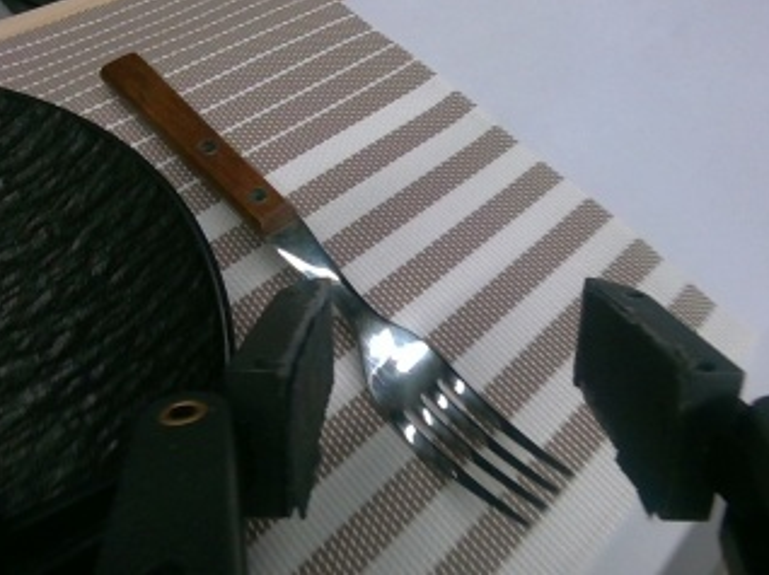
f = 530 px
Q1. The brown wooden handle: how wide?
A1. My estimate is 1.3 centimeters.

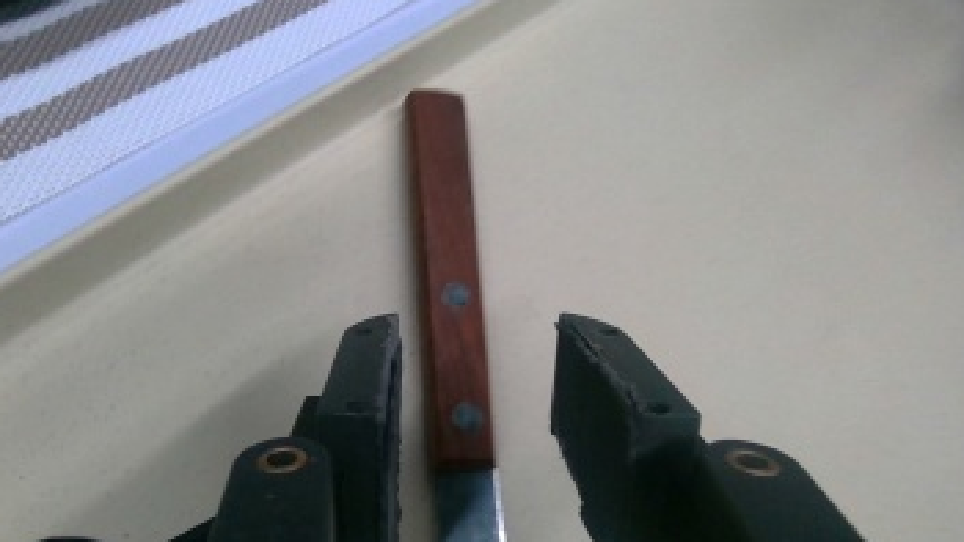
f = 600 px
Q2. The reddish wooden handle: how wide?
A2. My estimate is 1.3 centimeters.

